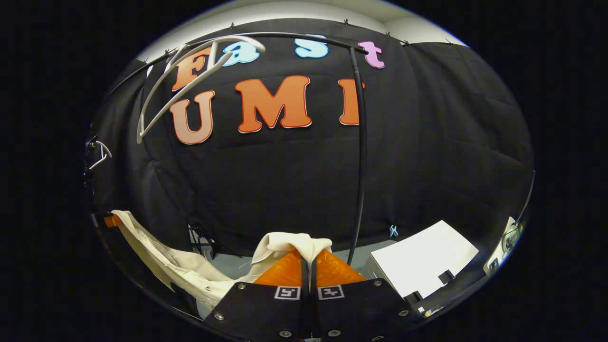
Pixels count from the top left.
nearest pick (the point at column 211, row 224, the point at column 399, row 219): the point at column 211, row 224
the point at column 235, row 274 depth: 95.7 cm
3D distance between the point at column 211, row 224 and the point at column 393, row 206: 146.4 cm
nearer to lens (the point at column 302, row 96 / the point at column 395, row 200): the point at column 302, row 96
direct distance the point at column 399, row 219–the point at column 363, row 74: 136.0 cm
